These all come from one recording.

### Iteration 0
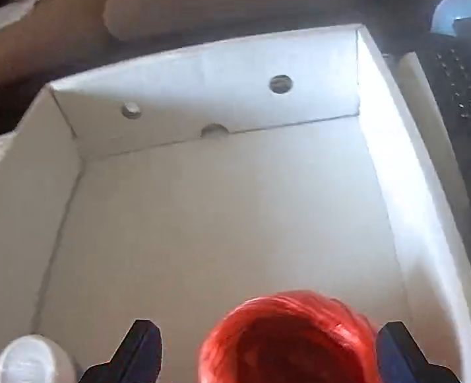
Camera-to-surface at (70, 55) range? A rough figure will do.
approx. 919 mm
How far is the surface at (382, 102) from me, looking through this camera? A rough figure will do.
approx. 276 mm
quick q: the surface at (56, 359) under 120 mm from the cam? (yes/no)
no

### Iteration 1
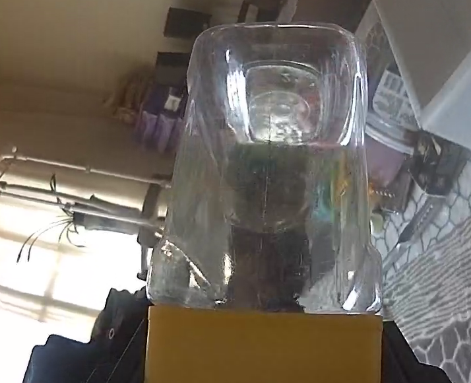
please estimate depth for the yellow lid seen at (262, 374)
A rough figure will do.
approx. 83 mm
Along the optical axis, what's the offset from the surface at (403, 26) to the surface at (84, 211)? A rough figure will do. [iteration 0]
approx. -478 mm
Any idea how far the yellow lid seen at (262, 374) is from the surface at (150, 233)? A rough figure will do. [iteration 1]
approx. 1494 mm
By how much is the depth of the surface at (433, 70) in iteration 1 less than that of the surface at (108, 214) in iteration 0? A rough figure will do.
80 mm
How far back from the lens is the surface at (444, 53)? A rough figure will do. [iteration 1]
approx. 316 mm
